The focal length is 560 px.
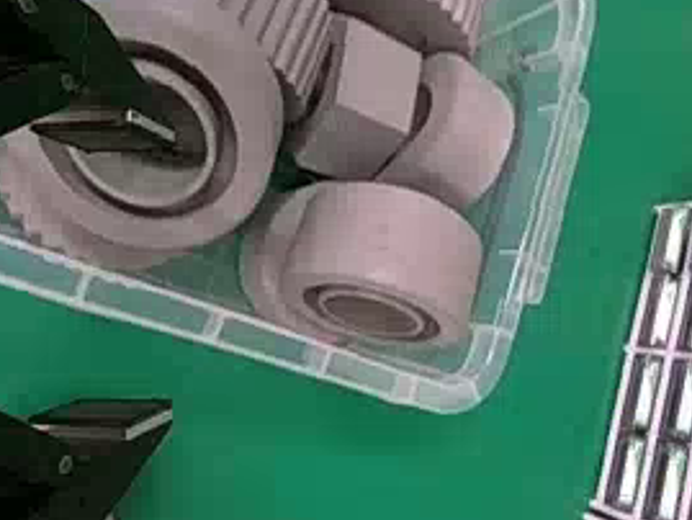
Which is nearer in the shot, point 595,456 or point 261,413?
point 261,413

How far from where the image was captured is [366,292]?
0.850 feet

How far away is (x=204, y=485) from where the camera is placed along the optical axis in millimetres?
353

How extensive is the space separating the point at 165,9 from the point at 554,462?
1.584 feet

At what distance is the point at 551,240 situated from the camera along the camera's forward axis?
0.312 metres

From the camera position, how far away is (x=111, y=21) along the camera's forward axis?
0.204m

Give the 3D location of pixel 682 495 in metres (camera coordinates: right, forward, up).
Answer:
(0.294, 0.447, -0.206)

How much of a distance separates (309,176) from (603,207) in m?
0.337

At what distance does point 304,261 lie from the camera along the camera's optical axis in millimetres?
264

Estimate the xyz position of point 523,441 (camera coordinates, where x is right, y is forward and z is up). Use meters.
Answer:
(0.160, 0.483, -0.164)

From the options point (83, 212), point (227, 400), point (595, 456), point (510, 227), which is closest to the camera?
point (83, 212)

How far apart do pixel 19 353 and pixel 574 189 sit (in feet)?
1.516

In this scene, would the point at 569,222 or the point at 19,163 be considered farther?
the point at 569,222

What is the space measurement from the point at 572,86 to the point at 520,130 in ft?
0.126

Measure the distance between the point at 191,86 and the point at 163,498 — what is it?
0.248 m

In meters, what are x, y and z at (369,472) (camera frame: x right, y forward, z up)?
(0.018, 0.407, -0.157)

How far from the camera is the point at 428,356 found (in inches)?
11.84

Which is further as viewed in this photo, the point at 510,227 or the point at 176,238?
the point at 510,227

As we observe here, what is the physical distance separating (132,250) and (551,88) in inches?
9.71

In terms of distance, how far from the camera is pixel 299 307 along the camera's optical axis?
11.77 inches

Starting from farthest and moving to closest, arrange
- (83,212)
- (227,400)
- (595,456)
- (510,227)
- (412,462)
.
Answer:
(595,456)
(412,462)
(227,400)
(510,227)
(83,212)

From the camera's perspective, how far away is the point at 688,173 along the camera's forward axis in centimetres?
61.2

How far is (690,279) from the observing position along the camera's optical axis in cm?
51.3
